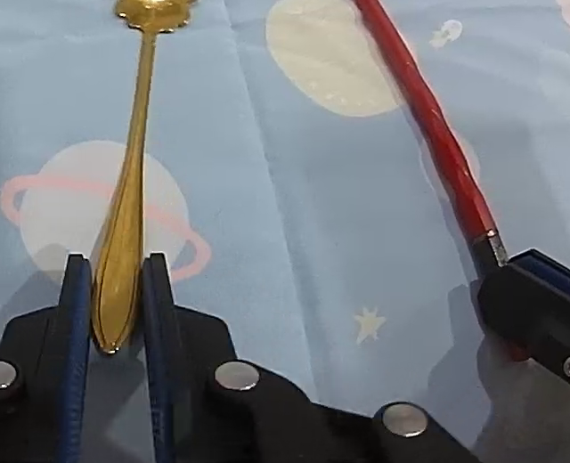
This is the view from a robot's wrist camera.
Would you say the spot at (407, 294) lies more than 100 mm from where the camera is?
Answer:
yes
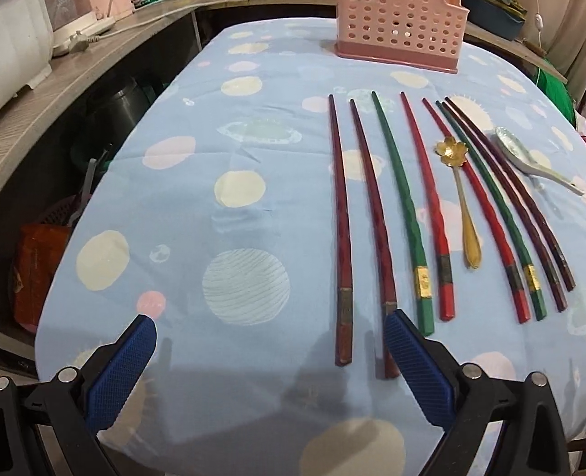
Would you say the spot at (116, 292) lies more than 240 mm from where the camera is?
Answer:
no
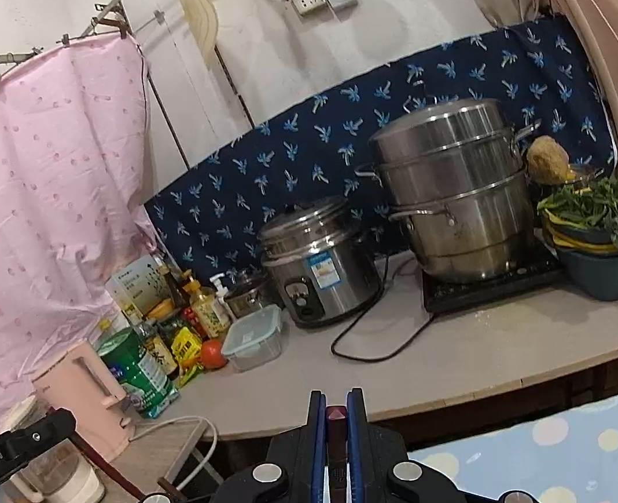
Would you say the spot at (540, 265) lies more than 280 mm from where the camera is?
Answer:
yes
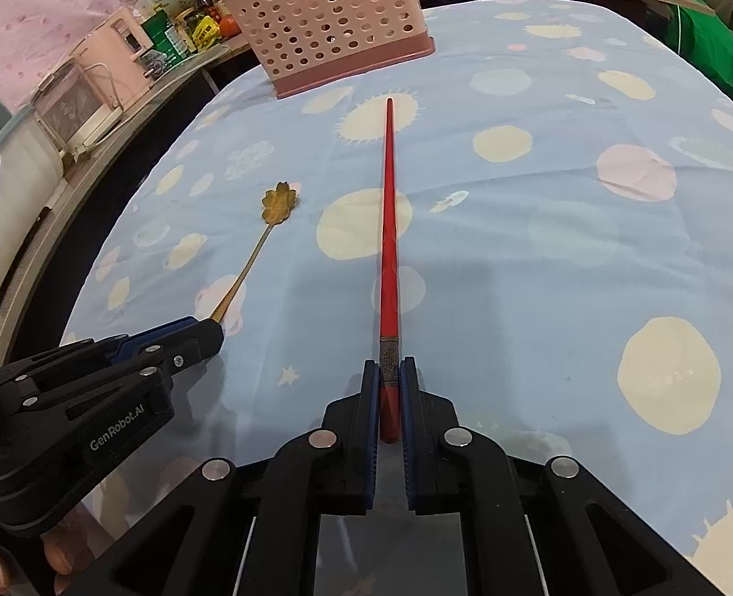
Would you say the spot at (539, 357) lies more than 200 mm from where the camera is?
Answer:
no
